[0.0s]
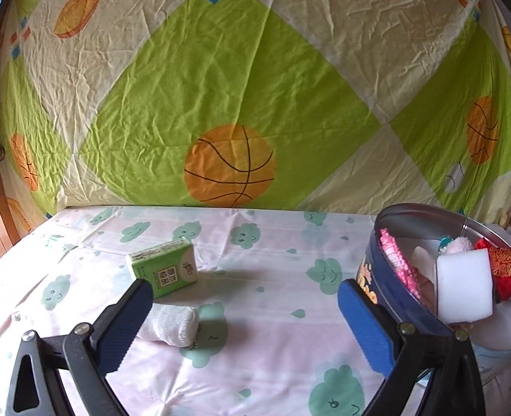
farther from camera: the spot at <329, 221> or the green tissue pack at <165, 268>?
For the spot at <329, 221> versus the green tissue pack at <165, 268>, the deeper object is the spot at <329, 221>.
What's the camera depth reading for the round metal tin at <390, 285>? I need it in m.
The depth of the round metal tin at <390, 285> is 0.144 m.
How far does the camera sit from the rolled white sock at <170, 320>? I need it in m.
From the lens, the rolled white sock at <170, 320> is about 0.155 m away.
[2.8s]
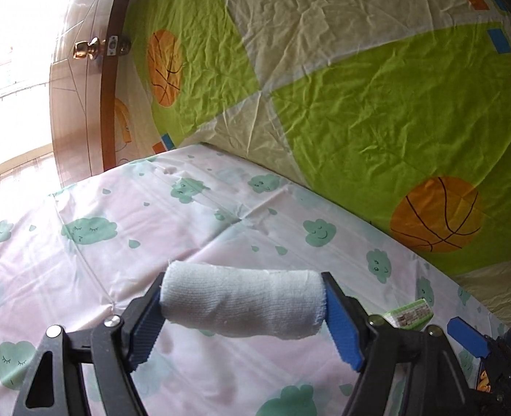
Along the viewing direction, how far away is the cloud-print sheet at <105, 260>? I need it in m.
Looking through the camera, the cloud-print sheet at <105, 260> is about 0.168 m away.
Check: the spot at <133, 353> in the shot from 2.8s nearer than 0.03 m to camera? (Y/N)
N.
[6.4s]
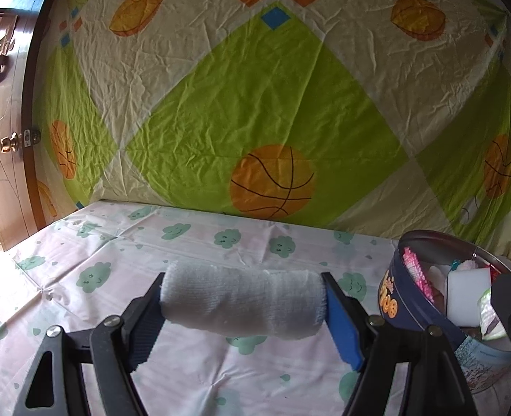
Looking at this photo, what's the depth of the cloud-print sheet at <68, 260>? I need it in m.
Measured from the camera, the cloud-print sheet at <68, 260> is 0.250 m away.
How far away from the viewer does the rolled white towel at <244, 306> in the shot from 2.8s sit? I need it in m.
Seen from the camera, the rolled white towel at <244, 306> in the shot from 2.8s lies at a depth of 0.090 m.
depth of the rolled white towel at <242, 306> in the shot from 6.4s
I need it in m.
The rolled white towel at <242, 306> in the shot from 6.4s appears at a camera distance of 0.091 m.
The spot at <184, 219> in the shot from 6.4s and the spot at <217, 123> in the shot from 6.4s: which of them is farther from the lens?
Of the spot at <184, 219> in the shot from 6.4s and the spot at <217, 123> in the shot from 6.4s, the one with the larger depth is the spot at <184, 219> in the shot from 6.4s.
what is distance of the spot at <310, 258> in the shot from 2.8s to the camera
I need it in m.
The distance from the camera to the spot at <310, 258> in the shot from 2.8s is 0.244 m.
